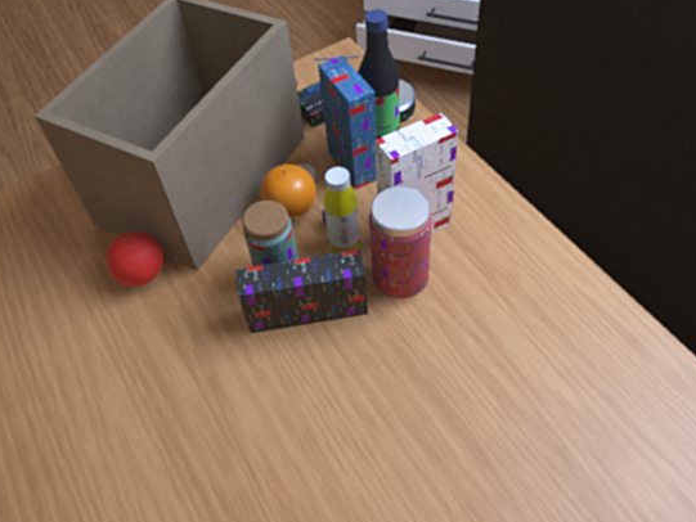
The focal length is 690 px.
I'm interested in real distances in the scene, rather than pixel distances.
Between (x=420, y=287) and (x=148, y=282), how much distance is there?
1.227 ft

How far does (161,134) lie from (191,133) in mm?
268

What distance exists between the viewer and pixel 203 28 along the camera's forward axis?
3.376ft

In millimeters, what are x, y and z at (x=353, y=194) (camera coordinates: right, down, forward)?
(6, -87, 904)

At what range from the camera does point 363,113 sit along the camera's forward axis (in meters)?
0.944

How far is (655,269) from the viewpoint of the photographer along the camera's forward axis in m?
1.341

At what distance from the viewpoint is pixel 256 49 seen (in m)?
0.919

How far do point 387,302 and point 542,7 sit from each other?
0.687 m

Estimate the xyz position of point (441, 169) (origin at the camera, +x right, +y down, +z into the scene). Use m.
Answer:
(0.120, -0.118, 0.895)

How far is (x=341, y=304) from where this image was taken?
0.888 m

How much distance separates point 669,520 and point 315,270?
467mm

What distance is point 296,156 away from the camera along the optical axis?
43.50 inches

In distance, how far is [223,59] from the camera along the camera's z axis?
1.061 meters

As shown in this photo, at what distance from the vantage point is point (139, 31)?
3.169 feet

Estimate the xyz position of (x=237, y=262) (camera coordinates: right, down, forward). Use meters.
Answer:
(-0.158, 0.003, 0.984)

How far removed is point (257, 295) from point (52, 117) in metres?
0.351

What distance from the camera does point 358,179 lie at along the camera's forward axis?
103.7 cm

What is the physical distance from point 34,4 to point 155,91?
189.2 cm
